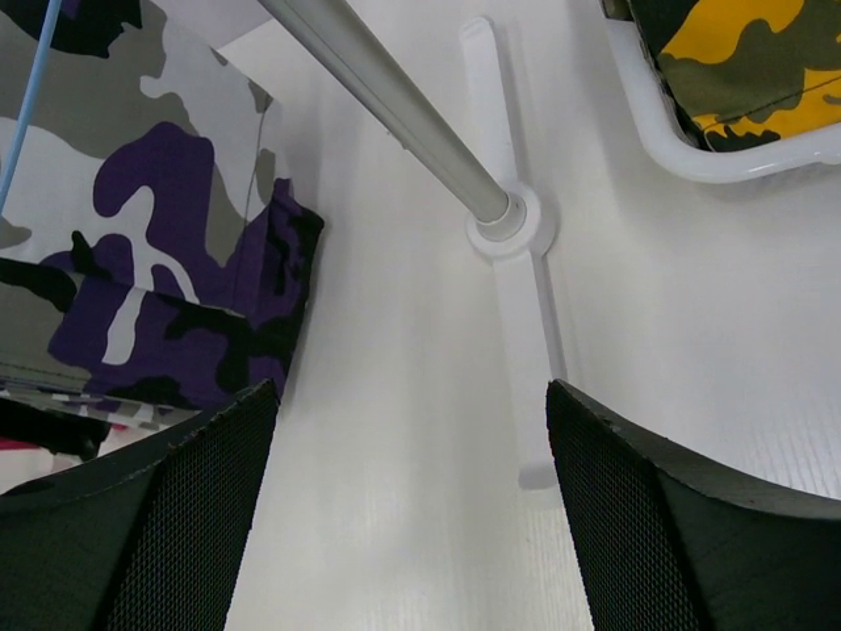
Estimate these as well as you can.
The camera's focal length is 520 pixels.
The along-axis distance from the fingertips to the metal rod seen at column 331, row 32 works out to 12.6cm.
The side offset from the fingertips to the metal rod seen at column 331, row 32 works out to 2.9cm left.
